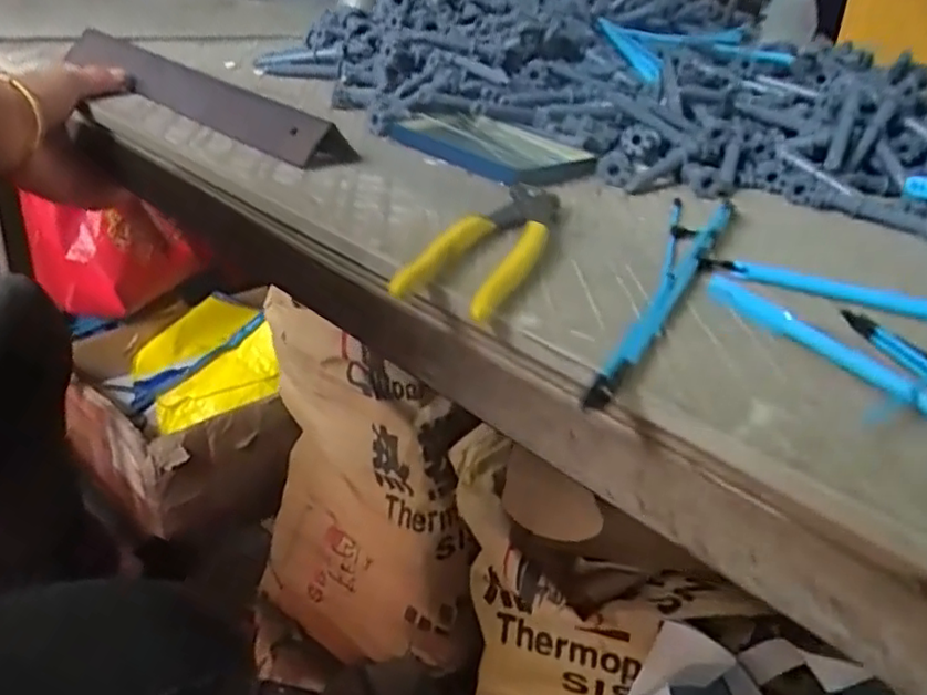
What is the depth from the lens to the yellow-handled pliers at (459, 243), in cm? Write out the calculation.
Edges: (395, 298), (523, 184)
Physical span parallel to the image plane: about 8.9 cm
Span in pixels = sqrt((523 - 395)^2 + (298 - 184)^2) = 171 px
Focal length: about 730 px
Depth = focal length * physical span / span in pixels = 730 * 8.9 / 171 = 38.0 cm
